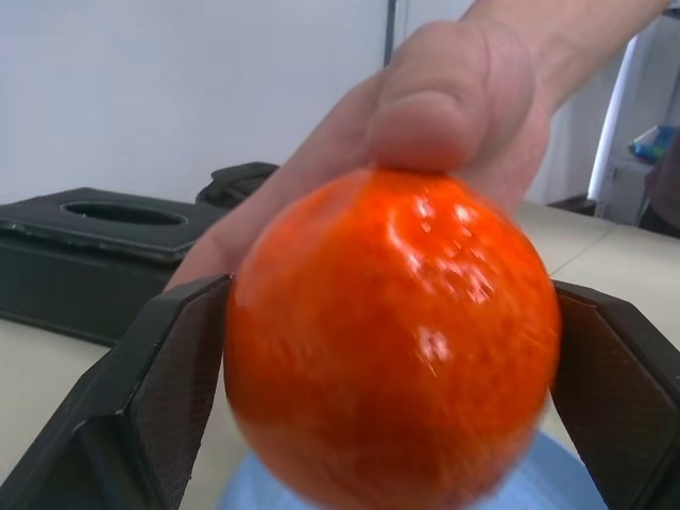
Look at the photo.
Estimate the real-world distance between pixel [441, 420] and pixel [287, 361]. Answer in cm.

2.7

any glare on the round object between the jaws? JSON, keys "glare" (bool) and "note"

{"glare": true, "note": "bright shiny highlights on its upper right side"}

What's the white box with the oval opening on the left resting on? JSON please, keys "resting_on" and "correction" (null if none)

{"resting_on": "a pale tabletop", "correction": "the box with the oval opening is black, not white"}

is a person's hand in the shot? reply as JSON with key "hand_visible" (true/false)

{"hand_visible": true}

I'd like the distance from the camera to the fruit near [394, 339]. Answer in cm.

6.7

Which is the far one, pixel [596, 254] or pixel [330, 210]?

pixel [596, 254]

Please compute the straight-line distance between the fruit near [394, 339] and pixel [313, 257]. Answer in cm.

2.0

